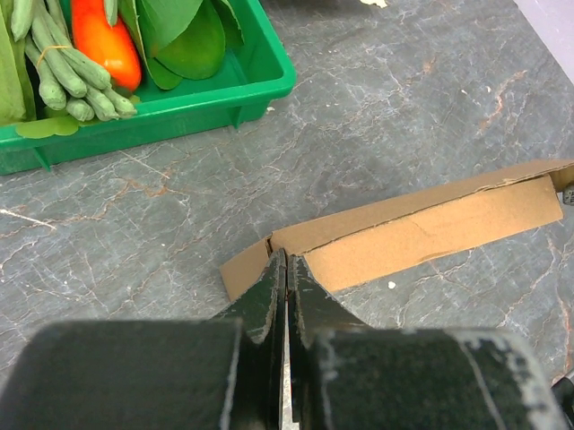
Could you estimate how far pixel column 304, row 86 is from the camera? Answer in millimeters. about 371 millimeters
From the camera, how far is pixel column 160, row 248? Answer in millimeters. about 270 millimeters
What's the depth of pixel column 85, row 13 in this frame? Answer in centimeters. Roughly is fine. about 27 centimeters
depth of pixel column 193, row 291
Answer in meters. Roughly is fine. about 0.27 meters
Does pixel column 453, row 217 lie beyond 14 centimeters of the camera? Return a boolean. true
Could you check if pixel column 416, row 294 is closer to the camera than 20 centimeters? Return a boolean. false
